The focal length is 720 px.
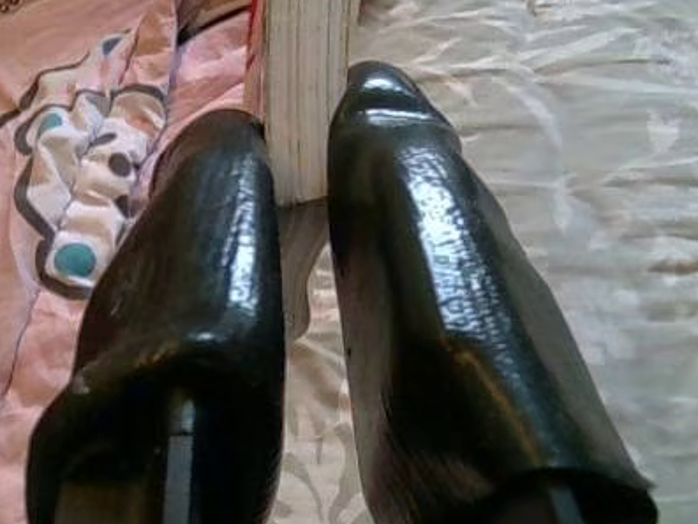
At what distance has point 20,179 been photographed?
493 mm

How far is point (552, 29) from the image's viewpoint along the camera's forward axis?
68.0 cm

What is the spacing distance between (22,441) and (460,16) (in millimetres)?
541

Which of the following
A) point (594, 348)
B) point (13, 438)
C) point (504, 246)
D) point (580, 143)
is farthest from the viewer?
point (580, 143)

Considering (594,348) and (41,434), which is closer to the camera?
(41,434)

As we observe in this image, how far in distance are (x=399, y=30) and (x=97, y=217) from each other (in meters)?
0.355

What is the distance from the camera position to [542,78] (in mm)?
636

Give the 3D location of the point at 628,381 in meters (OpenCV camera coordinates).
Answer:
(0.168, 0.072, 0.455)

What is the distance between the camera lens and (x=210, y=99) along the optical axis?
0.572 metres

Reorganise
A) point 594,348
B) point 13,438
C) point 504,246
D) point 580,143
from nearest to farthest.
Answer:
point 504,246 → point 13,438 → point 594,348 → point 580,143

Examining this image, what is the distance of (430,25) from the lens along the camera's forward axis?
2.243 feet

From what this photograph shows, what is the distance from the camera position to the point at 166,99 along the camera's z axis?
56.4cm

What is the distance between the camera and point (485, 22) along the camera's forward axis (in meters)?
0.688

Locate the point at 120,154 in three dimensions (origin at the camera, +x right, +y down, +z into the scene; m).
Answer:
(-0.171, -0.080, 0.513)

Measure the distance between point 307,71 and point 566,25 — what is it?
0.672 meters

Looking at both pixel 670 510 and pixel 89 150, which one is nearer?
pixel 670 510

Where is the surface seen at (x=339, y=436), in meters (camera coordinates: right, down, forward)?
(-0.007, 0.103, 0.430)

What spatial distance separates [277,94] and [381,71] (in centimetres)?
1.4

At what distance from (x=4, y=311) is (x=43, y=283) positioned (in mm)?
29

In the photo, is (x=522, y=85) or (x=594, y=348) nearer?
(x=594, y=348)

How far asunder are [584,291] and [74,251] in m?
0.341

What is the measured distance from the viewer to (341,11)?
77 mm

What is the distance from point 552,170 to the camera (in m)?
0.567
